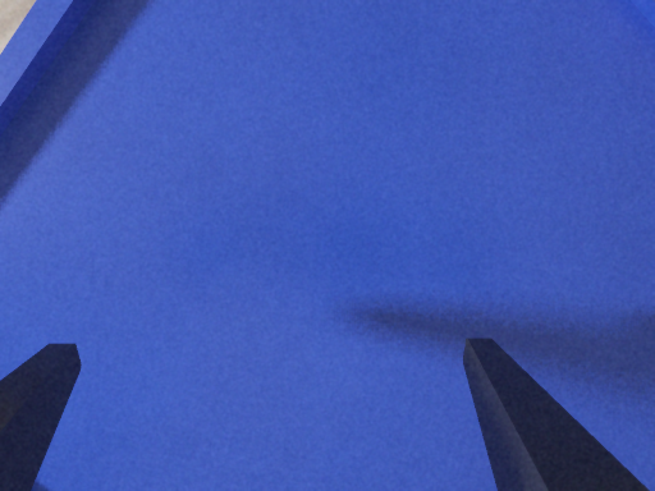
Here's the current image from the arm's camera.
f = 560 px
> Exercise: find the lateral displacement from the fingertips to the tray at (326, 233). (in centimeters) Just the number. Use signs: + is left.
-1.3
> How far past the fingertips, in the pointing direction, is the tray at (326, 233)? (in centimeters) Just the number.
2.9
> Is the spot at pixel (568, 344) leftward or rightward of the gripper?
right
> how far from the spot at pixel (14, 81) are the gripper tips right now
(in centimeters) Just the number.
8.8
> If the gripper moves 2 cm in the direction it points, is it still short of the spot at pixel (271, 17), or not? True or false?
True
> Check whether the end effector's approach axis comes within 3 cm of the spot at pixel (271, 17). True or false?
False
